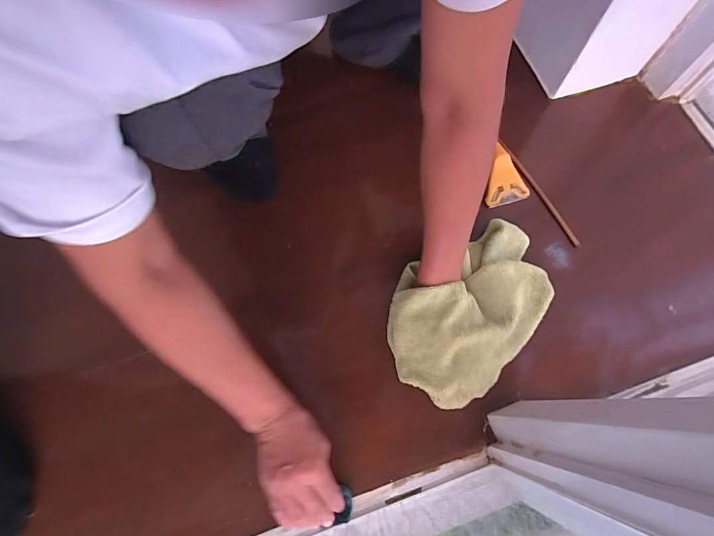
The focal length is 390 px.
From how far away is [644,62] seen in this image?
58.0 cm

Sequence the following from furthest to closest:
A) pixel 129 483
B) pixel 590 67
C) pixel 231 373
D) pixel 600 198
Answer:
pixel 600 198 > pixel 590 67 > pixel 129 483 > pixel 231 373

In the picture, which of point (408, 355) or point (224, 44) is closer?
point (224, 44)

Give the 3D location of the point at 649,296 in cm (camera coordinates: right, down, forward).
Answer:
(52.0, 5.0, 68.8)

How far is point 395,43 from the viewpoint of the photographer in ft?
1.869

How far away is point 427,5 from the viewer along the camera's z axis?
289mm

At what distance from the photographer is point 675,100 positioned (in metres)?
0.599

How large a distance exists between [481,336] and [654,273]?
1.519 ft

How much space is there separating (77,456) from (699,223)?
0.919 meters

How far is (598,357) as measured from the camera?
2.405ft

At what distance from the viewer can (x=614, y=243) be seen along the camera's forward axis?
72.9 centimetres

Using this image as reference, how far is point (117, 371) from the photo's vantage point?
0.482 metres

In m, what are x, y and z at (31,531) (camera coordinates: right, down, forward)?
(-0.348, 0.282, 0.414)

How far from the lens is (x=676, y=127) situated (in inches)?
24.11

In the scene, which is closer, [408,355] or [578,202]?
[408,355]

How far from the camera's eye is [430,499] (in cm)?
41.8

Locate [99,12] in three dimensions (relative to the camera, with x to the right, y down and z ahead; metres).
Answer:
(-0.113, -0.113, 0.170)

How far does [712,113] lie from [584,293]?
1.158 feet

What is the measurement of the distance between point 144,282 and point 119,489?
0.865 ft

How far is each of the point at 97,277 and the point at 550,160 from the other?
782 millimetres

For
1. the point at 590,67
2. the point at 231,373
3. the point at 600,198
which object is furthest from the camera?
the point at 600,198

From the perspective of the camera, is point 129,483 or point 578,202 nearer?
point 129,483

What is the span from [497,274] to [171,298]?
35.3 cm
